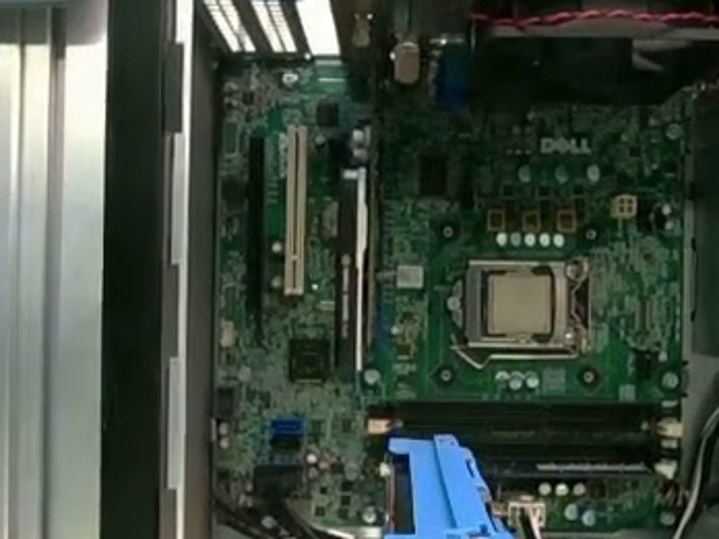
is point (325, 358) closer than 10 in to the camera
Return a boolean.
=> false
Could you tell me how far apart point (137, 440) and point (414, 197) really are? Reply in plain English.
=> Close to 8.3 in.
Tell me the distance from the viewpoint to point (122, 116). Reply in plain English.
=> Maybe 11.0 in.
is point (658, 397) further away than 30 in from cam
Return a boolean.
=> false
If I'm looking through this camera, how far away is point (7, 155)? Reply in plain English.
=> 18.1 in from the camera.
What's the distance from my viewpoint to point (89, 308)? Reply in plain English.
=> It's about 17.9 in away.
